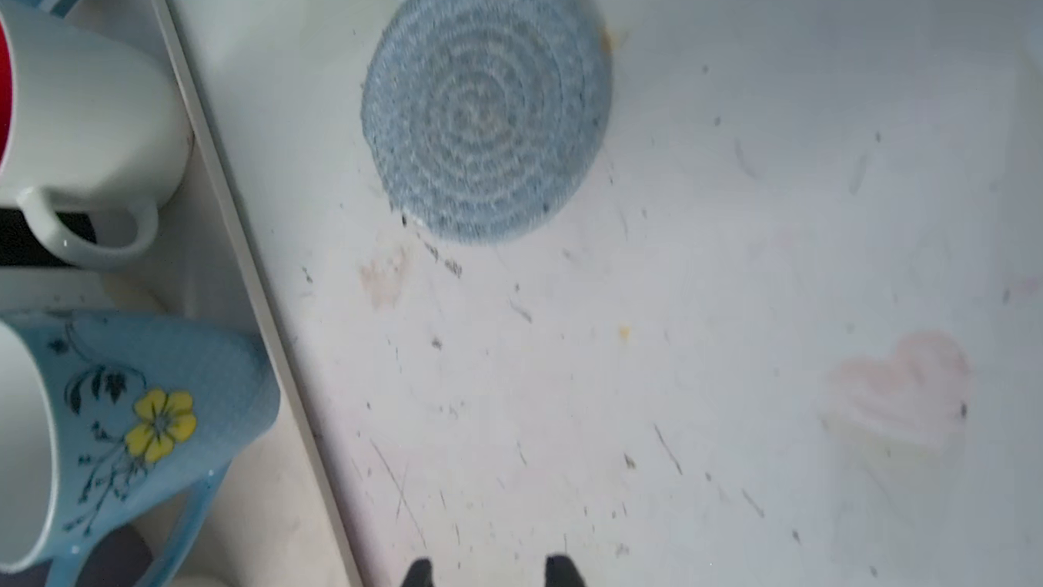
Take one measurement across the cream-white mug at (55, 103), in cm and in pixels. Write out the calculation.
Actual size: about 8.3 cm
Edges: (8, 207), (89, 31)
Apparent size = sqrt((89 - 8)^2 + (207 - 31)^2) = 194 px
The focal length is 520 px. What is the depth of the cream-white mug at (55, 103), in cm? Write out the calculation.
Distance = focal length * actual size / apparent size = 520 * 8.3 / 194 = 22.2 cm
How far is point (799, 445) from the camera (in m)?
0.17
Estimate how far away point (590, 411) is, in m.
0.20
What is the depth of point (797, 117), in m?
0.17
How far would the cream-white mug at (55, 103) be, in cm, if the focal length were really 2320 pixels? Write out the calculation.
Distance = focal length * actual size / apparent size = 2320 * 8.3 / 194 = 99.3 cm
